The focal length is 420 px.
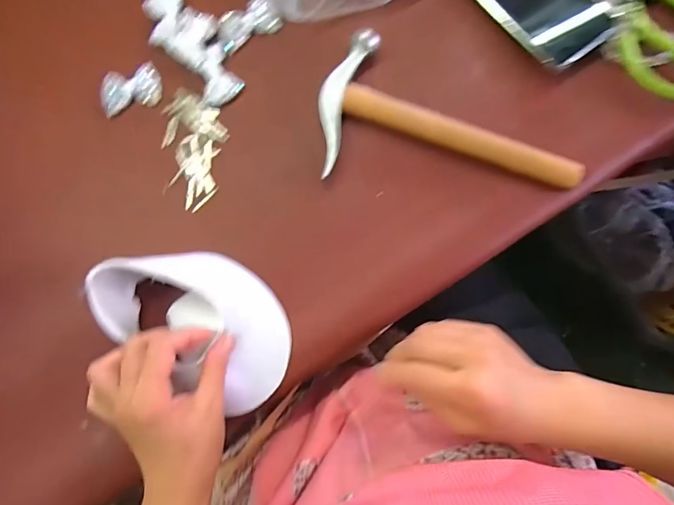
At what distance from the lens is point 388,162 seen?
0.394 metres

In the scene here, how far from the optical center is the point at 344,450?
40.4 cm

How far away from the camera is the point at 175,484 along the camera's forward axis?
30.2 cm

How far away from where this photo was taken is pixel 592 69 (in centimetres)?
39.3

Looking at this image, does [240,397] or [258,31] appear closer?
[240,397]

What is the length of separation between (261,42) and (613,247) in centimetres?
90.9

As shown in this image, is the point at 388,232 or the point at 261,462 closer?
the point at 388,232

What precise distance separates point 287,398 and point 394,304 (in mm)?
154

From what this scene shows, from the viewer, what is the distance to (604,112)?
394mm

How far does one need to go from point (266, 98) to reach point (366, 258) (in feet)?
0.605

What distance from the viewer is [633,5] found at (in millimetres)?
396

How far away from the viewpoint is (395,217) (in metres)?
0.396

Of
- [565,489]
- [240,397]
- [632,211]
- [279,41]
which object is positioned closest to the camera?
[565,489]

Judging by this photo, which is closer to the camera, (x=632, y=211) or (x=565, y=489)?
(x=565, y=489)

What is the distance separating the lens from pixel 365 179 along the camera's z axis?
1.301 feet

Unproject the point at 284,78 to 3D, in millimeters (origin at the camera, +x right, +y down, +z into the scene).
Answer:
(-52, -172, 408)

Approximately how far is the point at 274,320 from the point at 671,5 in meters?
0.463

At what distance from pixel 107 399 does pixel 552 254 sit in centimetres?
98.2

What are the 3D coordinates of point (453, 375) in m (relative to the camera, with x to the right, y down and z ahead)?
(0.087, 0.092, 0.318)

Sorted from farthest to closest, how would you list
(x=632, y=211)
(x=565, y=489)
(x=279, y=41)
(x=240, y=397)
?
1. (x=632, y=211)
2. (x=279, y=41)
3. (x=240, y=397)
4. (x=565, y=489)

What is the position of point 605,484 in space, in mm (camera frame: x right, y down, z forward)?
(150, 130, 244)

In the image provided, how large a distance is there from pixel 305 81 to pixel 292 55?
2.9 cm

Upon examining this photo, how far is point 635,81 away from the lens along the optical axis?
38.7 cm
